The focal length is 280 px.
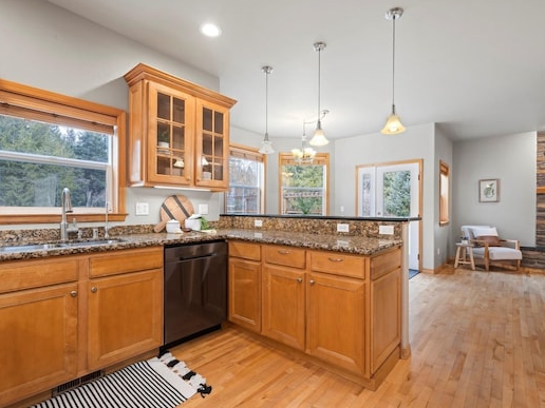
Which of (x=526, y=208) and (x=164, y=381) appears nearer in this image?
(x=164, y=381)

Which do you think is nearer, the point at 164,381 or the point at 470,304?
the point at 164,381

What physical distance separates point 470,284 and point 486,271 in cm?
116

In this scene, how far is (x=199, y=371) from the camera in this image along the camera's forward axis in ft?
6.65

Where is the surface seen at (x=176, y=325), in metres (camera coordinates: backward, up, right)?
(-2.28, -0.98, -0.77)

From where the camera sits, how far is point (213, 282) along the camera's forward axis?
2526 mm

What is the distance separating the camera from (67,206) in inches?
83.6

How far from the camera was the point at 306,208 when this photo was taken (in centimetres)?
618

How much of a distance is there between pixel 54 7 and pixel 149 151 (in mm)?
1247

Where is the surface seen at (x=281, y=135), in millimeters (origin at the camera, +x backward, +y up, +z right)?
(-6082, 1453, 199)

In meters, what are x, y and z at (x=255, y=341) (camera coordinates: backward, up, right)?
(-2.49, -1.22, -0.15)

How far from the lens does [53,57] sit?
2232mm

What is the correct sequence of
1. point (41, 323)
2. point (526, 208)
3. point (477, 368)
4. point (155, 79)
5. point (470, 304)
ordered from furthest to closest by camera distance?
1. point (526, 208)
2. point (470, 304)
3. point (155, 79)
4. point (477, 368)
5. point (41, 323)

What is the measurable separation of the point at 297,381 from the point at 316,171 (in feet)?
16.1

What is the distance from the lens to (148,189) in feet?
9.03

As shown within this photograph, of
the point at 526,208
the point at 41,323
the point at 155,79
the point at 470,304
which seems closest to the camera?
the point at 41,323

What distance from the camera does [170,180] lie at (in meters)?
2.59

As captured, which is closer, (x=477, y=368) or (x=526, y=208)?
(x=477, y=368)

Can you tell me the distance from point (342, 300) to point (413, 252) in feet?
13.4

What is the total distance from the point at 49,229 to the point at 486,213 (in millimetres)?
7458

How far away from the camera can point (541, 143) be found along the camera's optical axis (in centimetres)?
569

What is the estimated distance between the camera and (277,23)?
2426mm

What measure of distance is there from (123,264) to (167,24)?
6.53ft
